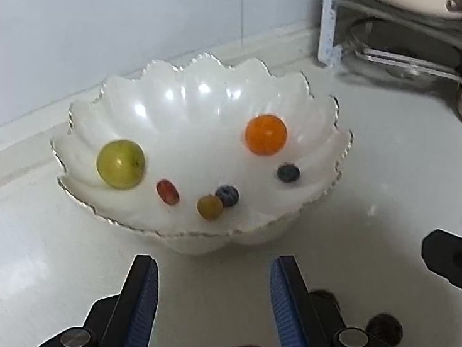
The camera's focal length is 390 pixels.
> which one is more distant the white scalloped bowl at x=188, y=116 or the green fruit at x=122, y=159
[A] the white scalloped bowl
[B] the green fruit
[A] the white scalloped bowl
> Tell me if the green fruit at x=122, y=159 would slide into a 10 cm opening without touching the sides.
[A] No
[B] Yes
[B] Yes
